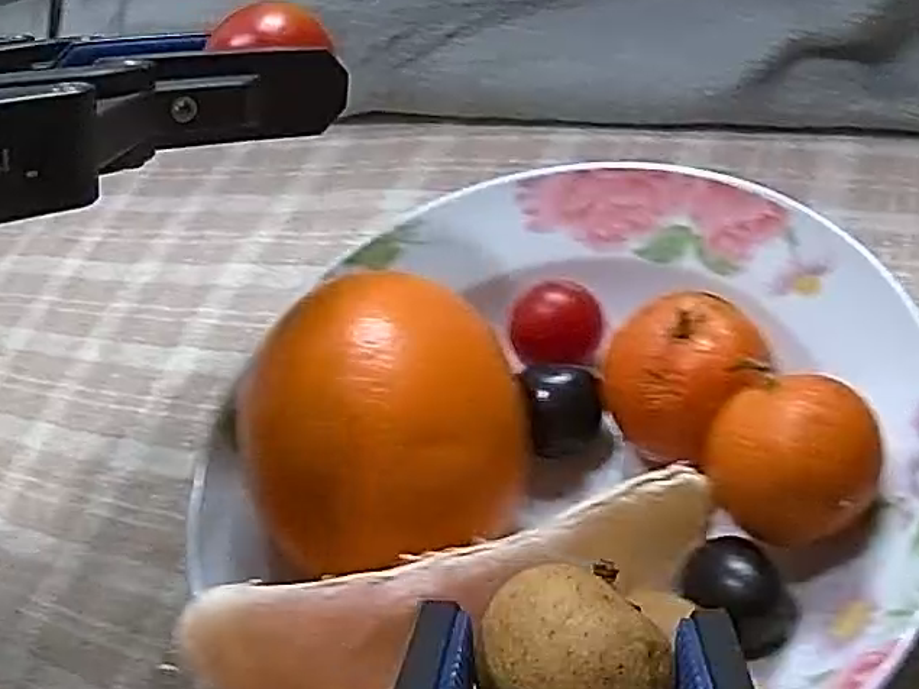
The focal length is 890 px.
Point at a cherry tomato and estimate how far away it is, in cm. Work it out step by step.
Position in the image: (552, 326)
Edge pixels: (508, 322), (602, 322)
Apparent size = 602 - 508 = 94 px
True size ≈ 2.4 cm
Depth = focal length · true size / apparent size = 890 · 2.4 / 94 = 22.7 cm
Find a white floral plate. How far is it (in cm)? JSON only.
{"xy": [624, 227], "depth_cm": 24.0}
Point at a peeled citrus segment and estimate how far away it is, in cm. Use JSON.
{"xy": [278, 653], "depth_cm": 14.3}
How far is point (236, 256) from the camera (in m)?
0.309
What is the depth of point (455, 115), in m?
0.327
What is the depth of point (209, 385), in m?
0.273
